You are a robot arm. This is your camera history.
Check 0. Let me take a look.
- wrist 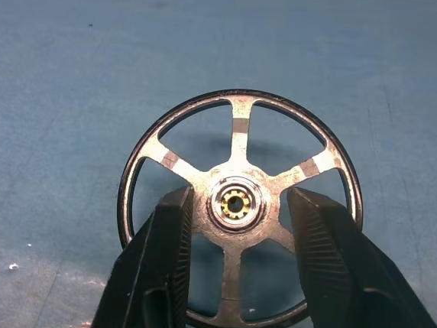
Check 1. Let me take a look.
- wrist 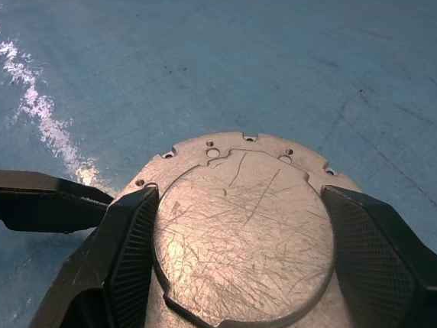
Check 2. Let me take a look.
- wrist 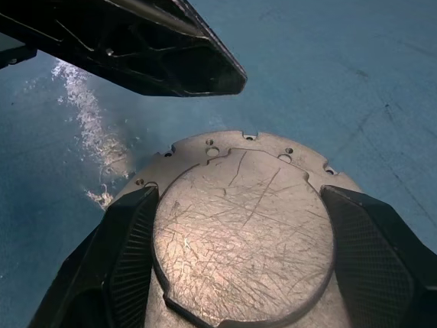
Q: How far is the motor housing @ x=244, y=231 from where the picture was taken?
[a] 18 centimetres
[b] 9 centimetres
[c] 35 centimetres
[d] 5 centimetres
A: b
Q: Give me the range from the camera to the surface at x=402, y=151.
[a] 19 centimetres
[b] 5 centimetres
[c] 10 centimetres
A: a
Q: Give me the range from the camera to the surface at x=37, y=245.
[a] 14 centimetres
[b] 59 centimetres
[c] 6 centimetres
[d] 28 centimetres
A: a
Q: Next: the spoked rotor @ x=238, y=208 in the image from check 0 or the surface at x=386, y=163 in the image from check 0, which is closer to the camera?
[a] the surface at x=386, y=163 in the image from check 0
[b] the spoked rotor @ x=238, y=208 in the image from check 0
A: b
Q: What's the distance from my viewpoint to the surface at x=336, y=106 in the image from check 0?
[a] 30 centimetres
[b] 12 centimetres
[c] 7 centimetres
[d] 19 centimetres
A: d
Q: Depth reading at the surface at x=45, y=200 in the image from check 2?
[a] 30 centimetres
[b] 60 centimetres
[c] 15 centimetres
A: c
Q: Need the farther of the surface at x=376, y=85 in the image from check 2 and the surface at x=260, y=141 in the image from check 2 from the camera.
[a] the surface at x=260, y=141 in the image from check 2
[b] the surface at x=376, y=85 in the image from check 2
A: b
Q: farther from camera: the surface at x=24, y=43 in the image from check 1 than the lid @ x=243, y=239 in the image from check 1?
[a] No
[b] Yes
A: b
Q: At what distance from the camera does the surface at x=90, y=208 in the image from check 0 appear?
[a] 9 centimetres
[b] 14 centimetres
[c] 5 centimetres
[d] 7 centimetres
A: b
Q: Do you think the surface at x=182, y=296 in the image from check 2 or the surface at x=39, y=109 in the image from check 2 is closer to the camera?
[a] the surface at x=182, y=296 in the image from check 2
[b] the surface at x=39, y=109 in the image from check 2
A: a
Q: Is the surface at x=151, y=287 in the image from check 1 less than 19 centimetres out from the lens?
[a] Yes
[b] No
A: a
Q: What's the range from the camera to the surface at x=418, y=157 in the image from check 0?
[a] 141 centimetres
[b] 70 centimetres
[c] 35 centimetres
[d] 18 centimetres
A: d
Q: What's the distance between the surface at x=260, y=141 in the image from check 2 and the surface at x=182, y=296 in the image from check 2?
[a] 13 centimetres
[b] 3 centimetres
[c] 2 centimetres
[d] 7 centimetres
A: d
